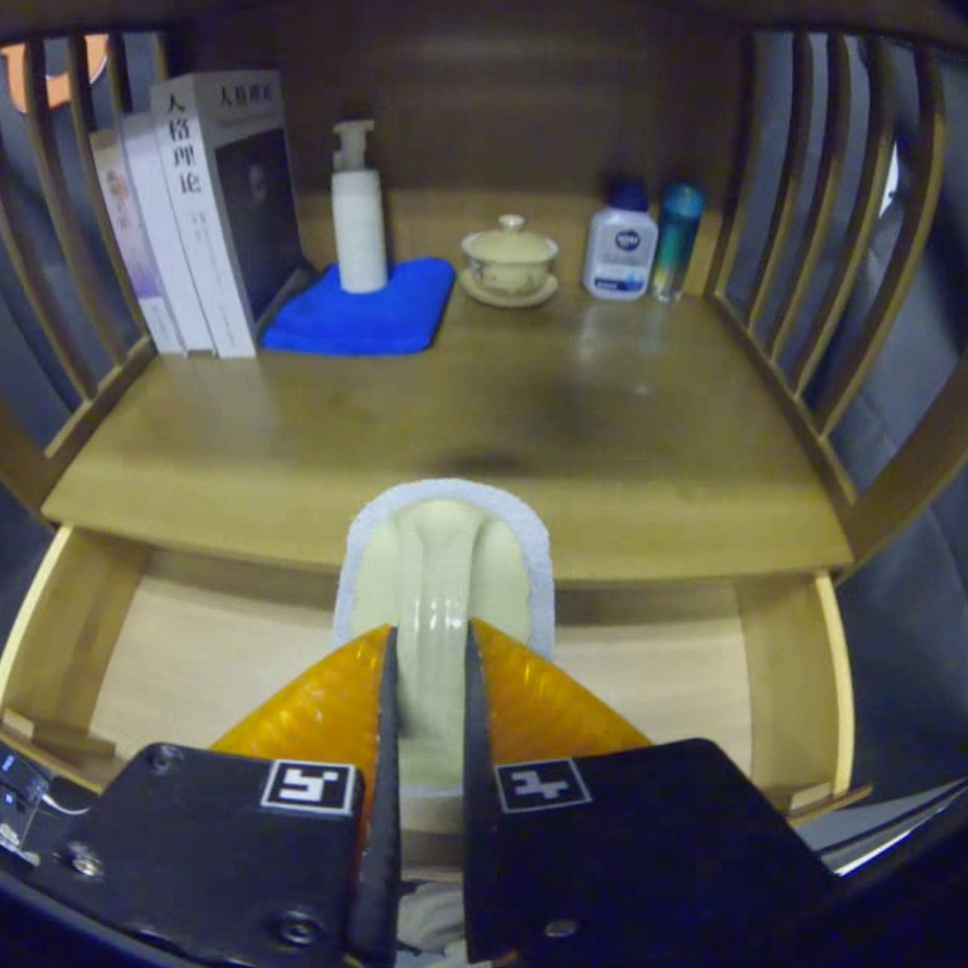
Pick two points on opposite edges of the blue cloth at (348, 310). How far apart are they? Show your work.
Real size ≈ 13.7 cm
Edge pixels: (278, 315), (444, 304)
Apparent size = √((444 − 278)² + (315 − 304)²) = 166 px
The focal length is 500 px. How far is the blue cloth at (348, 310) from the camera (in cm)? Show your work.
Distance from the camera = focal length × real size ÷ apparent size = 500 × 13.7 ÷ 166 = 41.3 cm
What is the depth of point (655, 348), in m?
0.39
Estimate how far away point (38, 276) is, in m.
0.24
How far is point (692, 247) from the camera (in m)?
0.41
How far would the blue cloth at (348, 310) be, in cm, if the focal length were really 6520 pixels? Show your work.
Distance from the camera = focal length × real size ÷ apparent size = 6520 × 13.7 ÷ 166 = 538.1 cm
